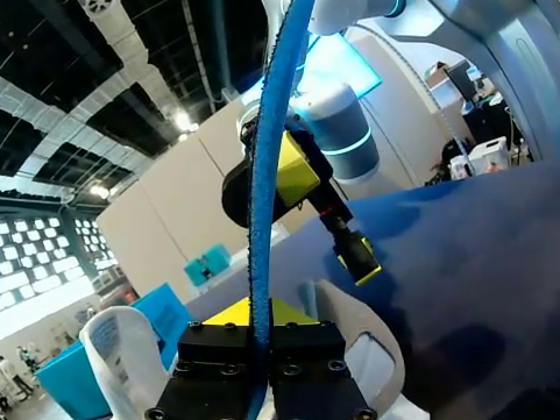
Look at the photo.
**Is the point at (108, 270) nearer than 2 meters to the camera or not? Yes or no?**
No

**What distance is the insole located at (271, 152) from the camera at in meters?**
0.07 meters

**Range to the shoe located at (123, 350) in meters?**
0.12 meters

**Does the gap between the lens and the point at (210, 143) exceed 1 meter? Yes or no?**
Yes

